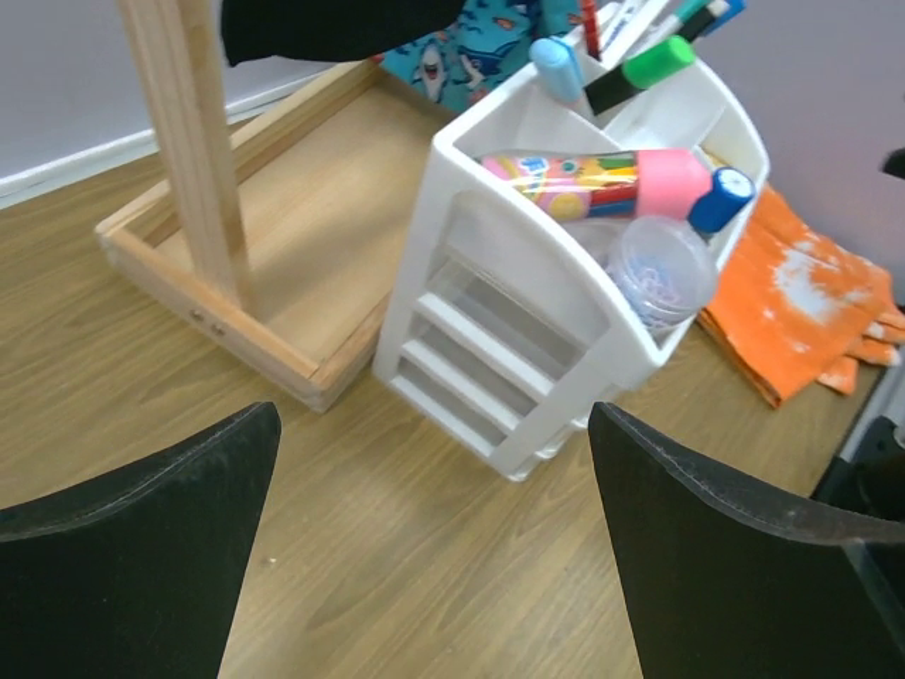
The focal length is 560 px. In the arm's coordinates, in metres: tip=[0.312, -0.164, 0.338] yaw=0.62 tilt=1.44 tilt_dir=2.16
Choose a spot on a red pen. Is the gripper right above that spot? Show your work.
Red pen: pixel (591, 31)
Going straight down, the gripper lands at: (353, 591)
Error right in the picture ≈ 0.106 m
Error up in the picture ≈ 0.302 m
Picture right, in the arm's axes = (cos(yaw), sin(yaw)) = (cos(0.62), sin(0.62)) = (0.814, 0.581)
Picture up, in the arm's axes = (-sin(yaw), cos(yaw)) = (-0.581, 0.814)
Move = error right · picture right + error up · picture up = 0.106 · (0.814, 0.581) + 0.302 · (-0.581, 0.814) = (-0.089, 0.307) m
Target = tip + move = (0.312, -0.164) + (-0.089, 0.307) = (0.223, 0.143) m
Distance to move = √((-0.089)² + 0.307²) = 0.320 m
Lined up (within 0.02 m)? 0.320 ≥ 0.02, so no
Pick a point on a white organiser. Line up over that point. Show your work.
White organiser: pixel (511, 331)
Going straight down, the gripper lands at: (353, 591)
Error right in the picture ≈ 0.079 m
Error up in the picture ≈ 0.140 m
Picture right, in the arm's axes = (cos(yaw), sin(yaw)) = (cos(0.62), sin(0.62)) = (0.814, 0.581)
Picture up, in the arm's axes = (-sin(yaw), cos(yaw)) = (-0.581, 0.814)
Move = error right · picture right + error up · picture up = 0.079 · (0.814, 0.581) + 0.140 · (-0.581, 0.814) = (-0.017, 0.160) m
Target = tip + move = (0.312, -0.164) + (-0.017, 0.160) = (0.295, -0.004) m
Distance to move = √((-0.017)² + 0.160²) = 0.161 m
Lined up to begin with (within 0.02 m)? 0.161 ≥ 0.02, so no
